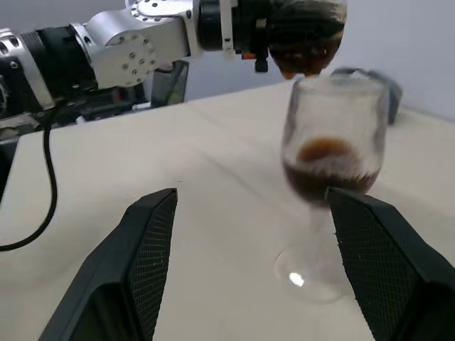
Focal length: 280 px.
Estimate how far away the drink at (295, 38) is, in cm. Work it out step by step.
True size ~ 6.2 cm
Edge pixels: (270, 36), (340, 43)
Size in the image = sqrt((340 - 270)**2 + (43 - 36)**2) = 70 px
Depth = focal length * true size / size in the image = 280 * 6.2 / 70 = 24.8 cm
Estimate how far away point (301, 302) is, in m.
0.238
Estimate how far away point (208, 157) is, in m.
0.476
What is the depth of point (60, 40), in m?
0.224
